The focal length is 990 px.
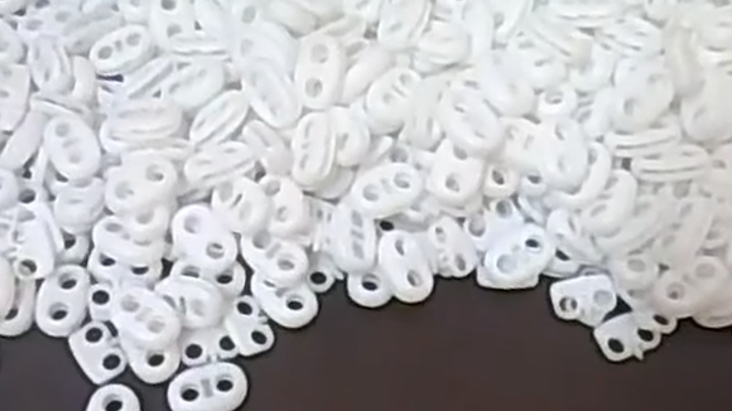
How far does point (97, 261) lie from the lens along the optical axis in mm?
295

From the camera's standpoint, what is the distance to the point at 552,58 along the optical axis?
309 mm

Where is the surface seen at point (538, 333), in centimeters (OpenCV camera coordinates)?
(5.1, 3.8, 30.2)

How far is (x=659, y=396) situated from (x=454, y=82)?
10.9 centimetres

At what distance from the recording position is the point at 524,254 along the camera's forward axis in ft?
0.998

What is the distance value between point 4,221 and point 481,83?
0.150 m

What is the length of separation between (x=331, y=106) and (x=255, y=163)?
0.093ft

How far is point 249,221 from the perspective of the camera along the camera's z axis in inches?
11.28

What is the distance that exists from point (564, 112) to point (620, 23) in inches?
1.40

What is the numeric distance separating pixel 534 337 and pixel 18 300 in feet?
0.502

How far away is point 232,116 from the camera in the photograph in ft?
0.987

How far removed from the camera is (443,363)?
0.966ft

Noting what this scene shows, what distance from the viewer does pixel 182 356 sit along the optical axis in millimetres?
285

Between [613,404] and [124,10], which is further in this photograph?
[124,10]

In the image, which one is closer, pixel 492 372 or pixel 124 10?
pixel 492 372

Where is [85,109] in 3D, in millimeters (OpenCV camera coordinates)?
(-89, -31, 310)

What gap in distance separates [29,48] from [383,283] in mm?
140

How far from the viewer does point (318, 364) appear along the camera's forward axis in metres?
0.290

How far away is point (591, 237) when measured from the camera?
11.97 inches

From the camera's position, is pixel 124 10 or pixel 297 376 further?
pixel 124 10

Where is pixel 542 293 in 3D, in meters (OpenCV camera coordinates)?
(0.053, 0.027, 0.308)
